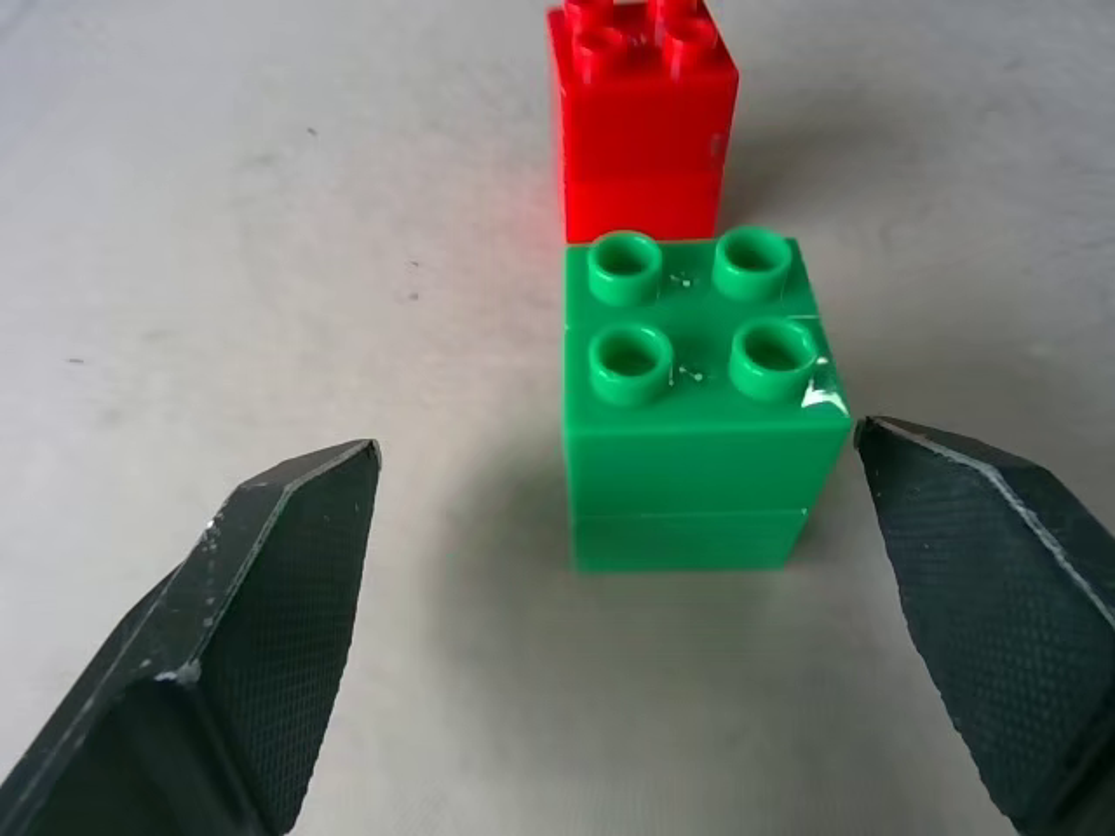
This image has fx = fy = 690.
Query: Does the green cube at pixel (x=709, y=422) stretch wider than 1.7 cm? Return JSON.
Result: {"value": true}
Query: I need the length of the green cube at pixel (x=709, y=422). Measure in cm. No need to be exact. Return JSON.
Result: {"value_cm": 5}
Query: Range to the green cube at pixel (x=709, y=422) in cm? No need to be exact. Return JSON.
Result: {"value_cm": 9}
